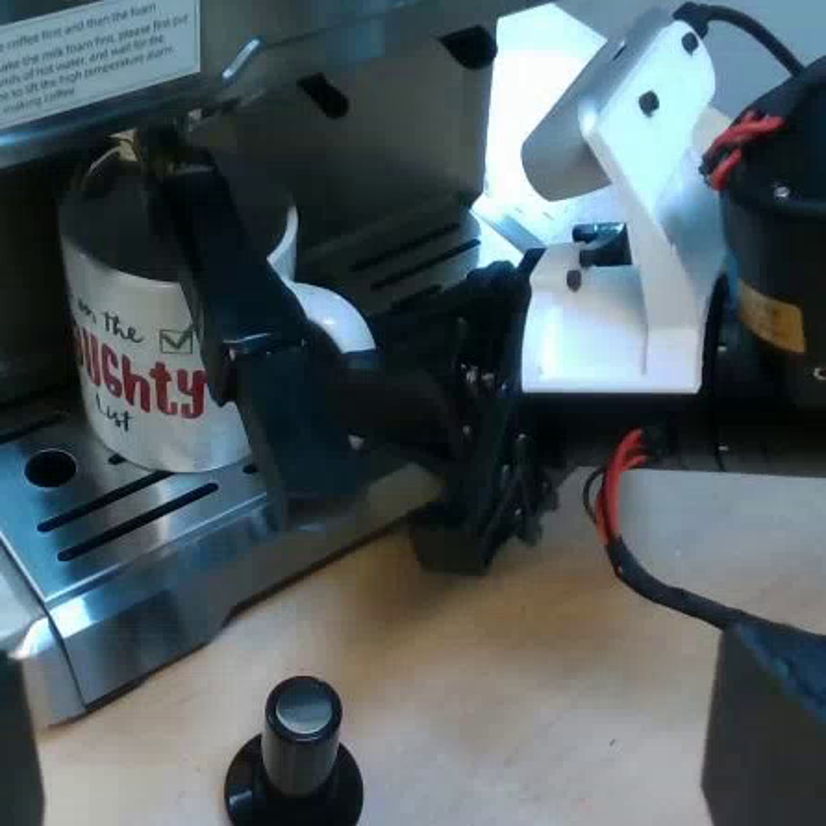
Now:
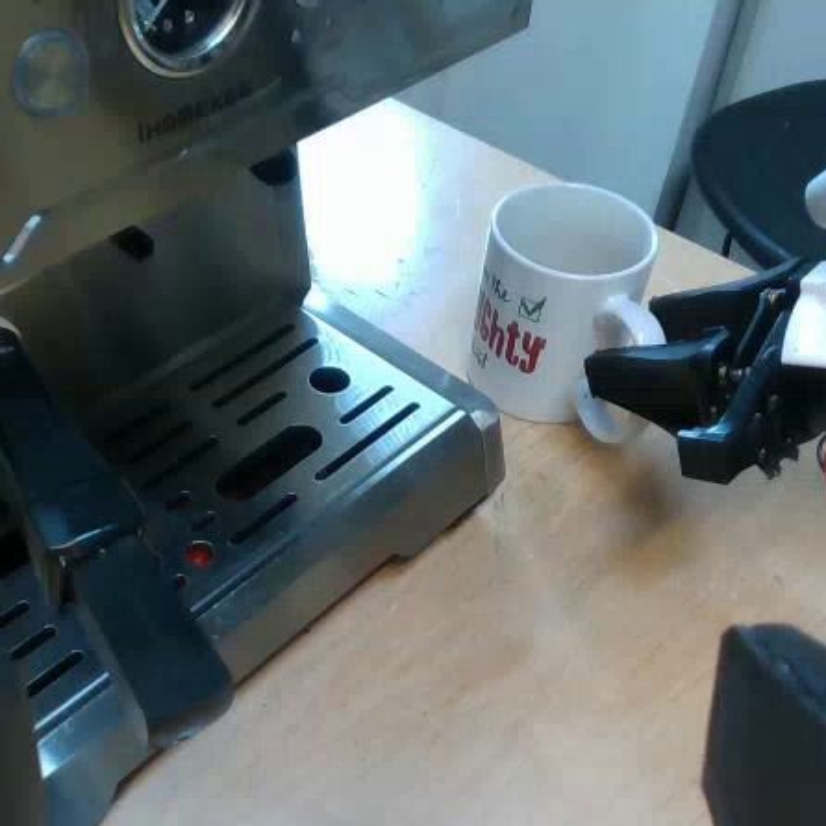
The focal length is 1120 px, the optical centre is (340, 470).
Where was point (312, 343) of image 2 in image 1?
[473, 244]
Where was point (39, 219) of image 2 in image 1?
[258, 43]
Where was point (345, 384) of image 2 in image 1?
hidden
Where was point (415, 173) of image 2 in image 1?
hidden
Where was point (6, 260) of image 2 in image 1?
[225, 76]
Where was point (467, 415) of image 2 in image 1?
hidden
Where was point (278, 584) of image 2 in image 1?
[406, 459]
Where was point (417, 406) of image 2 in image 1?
hidden
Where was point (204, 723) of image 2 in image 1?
[336, 515]
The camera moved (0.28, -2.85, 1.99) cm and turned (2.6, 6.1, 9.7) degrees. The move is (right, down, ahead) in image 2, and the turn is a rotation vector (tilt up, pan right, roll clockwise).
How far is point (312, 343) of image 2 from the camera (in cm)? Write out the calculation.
In image 1: (473, 244)
Lens distortion: small
With the camera's turn undone = (473, 244) rotated by (-2.6, -6.1, -9.7) degrees = (318, 288)
Disparity in y = 288 - 343 = -55 px
Pixels from centre = 288 - 470 = -182 px
Depth = (focal length * move down - pixels from centre * move ahead) / disparity = (1120 * (-2.85) - (-182) * 1.99) / (-55) = (-3192 - (-362.18)) / (-55) = -2829.82 / (-55) = 51.5 cm
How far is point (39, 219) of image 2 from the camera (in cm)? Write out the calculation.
In image 1: (258, 43)
Lens distortion: small
With the camera's turn undone = (258, 43) rotated by (-2.6, -6.1, -9.7) degrees = (72, 123)
Disparity in y = 123 - 219 = -96 px
Pixels from centre = 123 - 470 = -347 px
Depth = (focal length * move down - pixels from centre * move ahead) / disparity = (1120 * (-2.85) - (-347) * 1.99) / (-96) = (-3192 - (-690.53)) / (-96) = -2501.47 / (-96) = 26.1 cm
